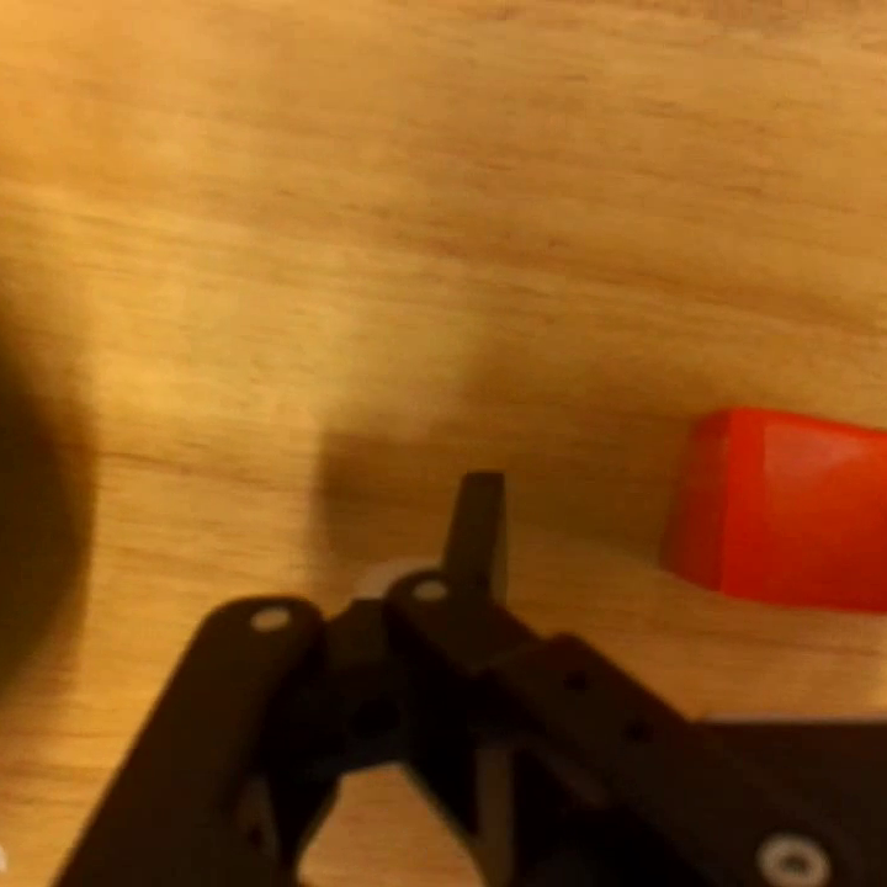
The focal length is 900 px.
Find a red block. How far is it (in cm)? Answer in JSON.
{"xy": [808, 521], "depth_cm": 15.5}
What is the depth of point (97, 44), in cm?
15.8
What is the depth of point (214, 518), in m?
0.178
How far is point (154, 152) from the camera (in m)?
0.162
